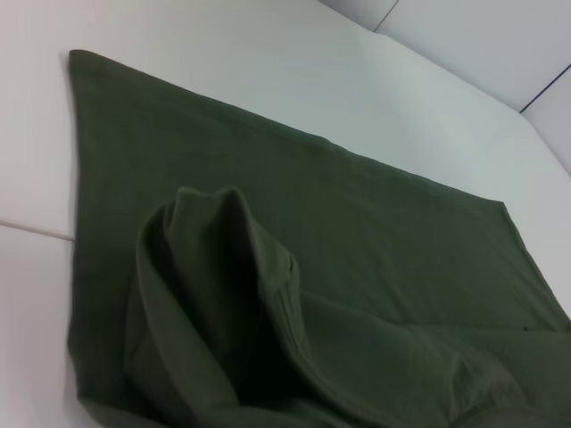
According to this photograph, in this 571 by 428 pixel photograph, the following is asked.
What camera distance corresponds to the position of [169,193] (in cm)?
35.7

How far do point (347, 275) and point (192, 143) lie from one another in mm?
153

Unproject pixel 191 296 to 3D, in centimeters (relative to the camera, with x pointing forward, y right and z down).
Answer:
(28.6, -4.6, 4.2)

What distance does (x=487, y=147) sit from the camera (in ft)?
2.667

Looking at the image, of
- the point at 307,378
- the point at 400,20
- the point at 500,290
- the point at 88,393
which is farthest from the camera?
the point at 400,20

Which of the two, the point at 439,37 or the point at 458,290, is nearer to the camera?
the point at 458,290

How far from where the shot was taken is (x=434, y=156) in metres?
0.671

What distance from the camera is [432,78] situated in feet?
2.925

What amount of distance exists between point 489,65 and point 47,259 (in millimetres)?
912

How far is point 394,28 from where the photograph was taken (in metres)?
0.892

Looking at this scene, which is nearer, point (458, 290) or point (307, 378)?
point (307, 378)

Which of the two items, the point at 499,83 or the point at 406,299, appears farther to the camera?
the point at 499,83

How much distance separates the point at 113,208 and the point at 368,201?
25.0cm

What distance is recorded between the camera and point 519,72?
101.3 cm

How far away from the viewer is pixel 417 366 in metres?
0.367

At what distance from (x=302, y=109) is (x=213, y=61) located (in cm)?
10.0

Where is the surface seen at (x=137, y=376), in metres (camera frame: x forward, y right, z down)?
(0.258, -0.067, 0.075)

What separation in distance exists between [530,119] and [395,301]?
0.805 m

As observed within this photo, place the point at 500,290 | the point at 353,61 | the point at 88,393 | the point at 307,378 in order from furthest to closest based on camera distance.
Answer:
the point at 353,61
the point at 500,290
the point at 307,378
the point at 88,393

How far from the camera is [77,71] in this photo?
0.388 meters

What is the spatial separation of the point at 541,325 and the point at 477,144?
343 mm

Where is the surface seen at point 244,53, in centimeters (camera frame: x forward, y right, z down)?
(56.2, -3.6, -17.0)

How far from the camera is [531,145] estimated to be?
0.964 meters
